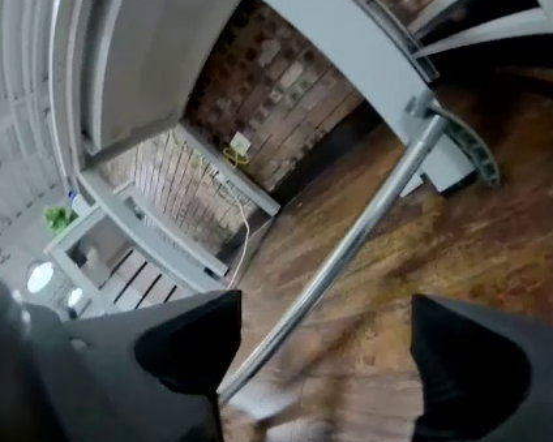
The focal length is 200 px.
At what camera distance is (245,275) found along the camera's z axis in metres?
0.746

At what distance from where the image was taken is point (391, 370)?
0.396ft

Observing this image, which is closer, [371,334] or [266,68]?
[371,334]

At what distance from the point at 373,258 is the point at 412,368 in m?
0.137

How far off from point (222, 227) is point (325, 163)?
2.958 ft

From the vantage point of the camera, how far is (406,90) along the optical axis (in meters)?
0.125

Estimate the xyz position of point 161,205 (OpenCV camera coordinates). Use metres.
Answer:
(-0.957, -0.110, 1.591)

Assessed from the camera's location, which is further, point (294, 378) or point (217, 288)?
point (217, 288)

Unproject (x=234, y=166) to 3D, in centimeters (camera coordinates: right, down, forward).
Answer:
(-21.8, -26.8, 97.6)

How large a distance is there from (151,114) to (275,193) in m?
0.678

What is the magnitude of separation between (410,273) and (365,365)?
0.097 metres

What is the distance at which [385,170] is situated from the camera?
34.1 centimetres

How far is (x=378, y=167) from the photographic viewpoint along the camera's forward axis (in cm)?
37.3

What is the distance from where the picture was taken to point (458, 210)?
0.145 m

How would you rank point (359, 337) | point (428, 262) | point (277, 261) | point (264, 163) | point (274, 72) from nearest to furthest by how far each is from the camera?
point (428, 262), point (359, 337), point (277, 261), point (274, 72), point (264, 163)

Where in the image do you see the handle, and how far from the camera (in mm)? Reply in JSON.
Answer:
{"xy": [350, 232], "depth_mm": 143}

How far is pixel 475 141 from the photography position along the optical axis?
103 millimetres

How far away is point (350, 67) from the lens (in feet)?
0.448
